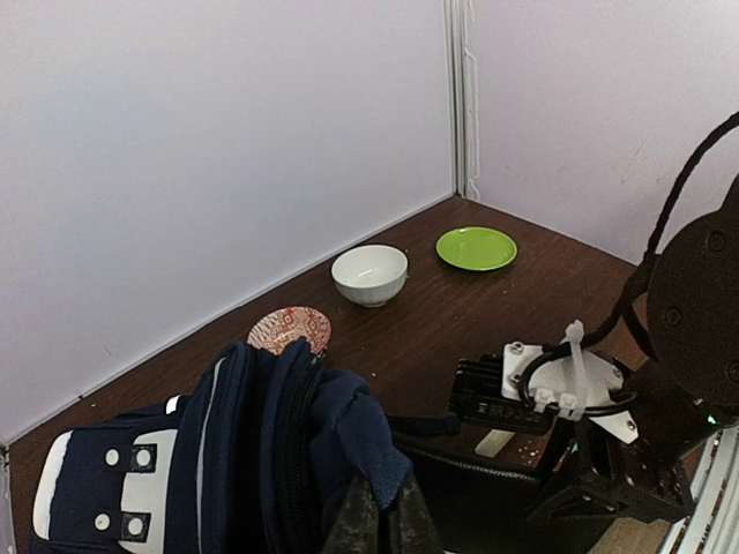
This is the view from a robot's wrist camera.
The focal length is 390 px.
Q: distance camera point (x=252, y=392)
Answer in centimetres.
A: About 13 centimetres.
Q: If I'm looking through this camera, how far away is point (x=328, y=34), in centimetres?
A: Roughly 59 centimetres from the viewpoint.
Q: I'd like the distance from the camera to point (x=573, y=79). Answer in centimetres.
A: 63 centimetres or so.
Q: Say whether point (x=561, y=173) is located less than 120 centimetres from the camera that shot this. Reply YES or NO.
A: YES
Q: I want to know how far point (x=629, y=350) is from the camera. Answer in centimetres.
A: Point (x=629, y=350) sits about 49 centimetres away.
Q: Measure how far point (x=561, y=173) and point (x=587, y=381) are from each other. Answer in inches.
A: Somewhere around 29 inches.
